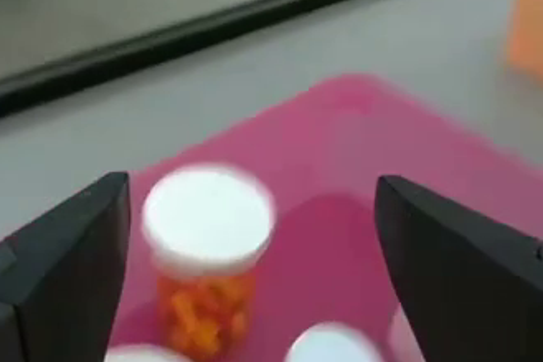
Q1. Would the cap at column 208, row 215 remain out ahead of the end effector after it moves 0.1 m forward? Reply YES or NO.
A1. NO

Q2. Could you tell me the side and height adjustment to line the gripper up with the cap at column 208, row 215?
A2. left: 0.010 m, down: 0.045 m

